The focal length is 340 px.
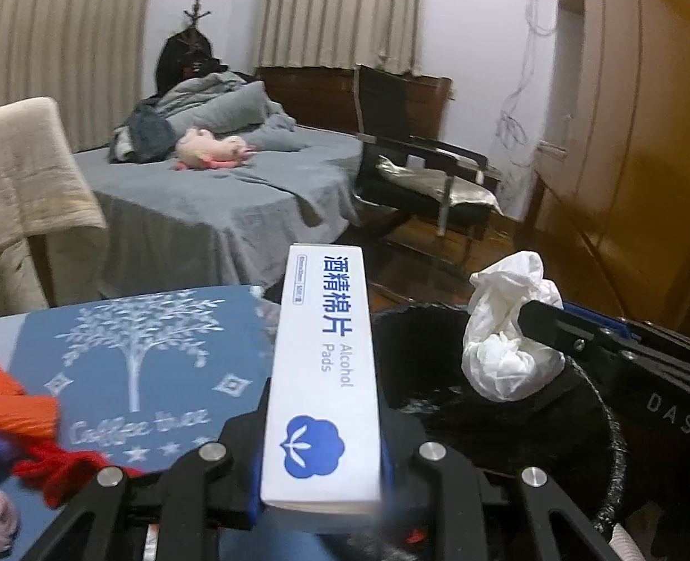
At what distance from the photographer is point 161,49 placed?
2.193 metres

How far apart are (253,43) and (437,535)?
358.9 centimetres

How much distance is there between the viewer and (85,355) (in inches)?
11.16

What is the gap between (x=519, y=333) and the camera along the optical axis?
153mm

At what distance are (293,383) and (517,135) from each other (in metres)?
2.642

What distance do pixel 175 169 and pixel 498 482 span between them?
1.365 metres

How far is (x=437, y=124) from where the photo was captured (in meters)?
2.279

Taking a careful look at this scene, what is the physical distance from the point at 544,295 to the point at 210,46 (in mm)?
3457

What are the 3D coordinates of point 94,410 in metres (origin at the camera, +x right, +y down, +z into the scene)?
(-0.225, 0.114, 0.232)

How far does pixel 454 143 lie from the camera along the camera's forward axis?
2380mm

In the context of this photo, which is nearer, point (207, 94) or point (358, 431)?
point (358, 431)

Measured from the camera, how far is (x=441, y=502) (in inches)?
2.32

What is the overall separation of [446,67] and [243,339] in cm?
261.3

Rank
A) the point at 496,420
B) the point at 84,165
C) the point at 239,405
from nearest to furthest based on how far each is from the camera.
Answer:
the point at 239,405 < the point at 496,420 < the point at 84,165

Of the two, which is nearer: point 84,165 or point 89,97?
point 84,165

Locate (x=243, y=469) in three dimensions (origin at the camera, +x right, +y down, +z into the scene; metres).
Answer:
(-0.024, 0.045, 0.070)

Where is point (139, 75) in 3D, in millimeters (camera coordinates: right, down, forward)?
(-1659, -1760, 2106)

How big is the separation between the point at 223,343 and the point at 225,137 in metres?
1.482

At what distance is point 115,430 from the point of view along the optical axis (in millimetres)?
222

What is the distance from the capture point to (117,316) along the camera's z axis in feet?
1.132

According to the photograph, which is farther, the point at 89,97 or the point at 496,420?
the point at 89,97

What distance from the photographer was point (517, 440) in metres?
0.351

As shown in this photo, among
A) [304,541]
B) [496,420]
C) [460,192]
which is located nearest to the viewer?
[304,541]
